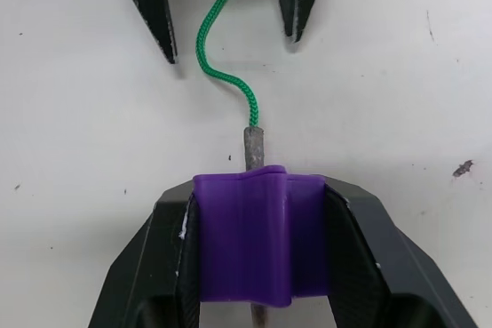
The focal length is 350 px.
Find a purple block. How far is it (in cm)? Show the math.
Pixel: (262, 235)
Opposite edges: (258, 169), (261, 303)
Apparent size = √((261 − 258)² + (303 − 169)²) = 134 px
Physical size ≈ 2.9 cm
Distance = focal length × physical size ÷ apparent size = 350 × 2.9 ÷ 134 = 7.6 cm
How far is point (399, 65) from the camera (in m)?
0.11
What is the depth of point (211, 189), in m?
0.08
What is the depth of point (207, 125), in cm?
10.7
